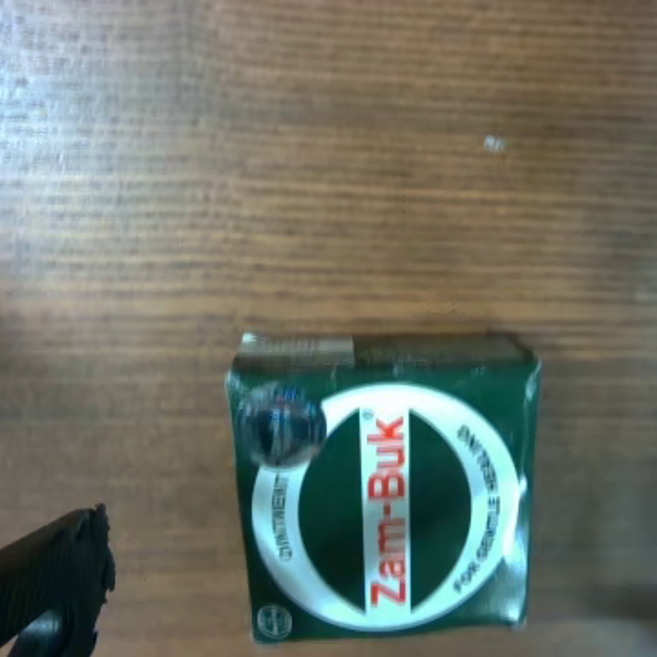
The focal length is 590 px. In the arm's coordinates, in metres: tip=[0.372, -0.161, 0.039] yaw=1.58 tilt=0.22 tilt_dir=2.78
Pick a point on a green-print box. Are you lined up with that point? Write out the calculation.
Green-print box: pixel (384, 420)
Where the gripper would land: (384, 463)
Error right in the picture ≈ 0.000 m
Error up in the picture ≈ 0.009 m
Picture right, in the arm's axes = (cos(yaw), sin(yaw)) = (cos(1.58), sin(1.58)) = (-0.009, 1.000)
Picture up, in the arm's axes = (-sin(yaw), cos(yaw)) = (-1.000, -0.009)
Move = error right × picture right + error up × picture up = 0.000 × (-0.009, 1.000) + 0.009 × (-1.000, -0.009) = (-0.009, 0.000) m
Goal = tip + move = (0.372, -0.161) + (-0.009, 0.000) = (0.363, -0.161) m
Distance to move = √((-0.009)² + 0.000²) = 0.009 m
Lined up (within 0.02 m)? 0.009 < 0.02, so yes
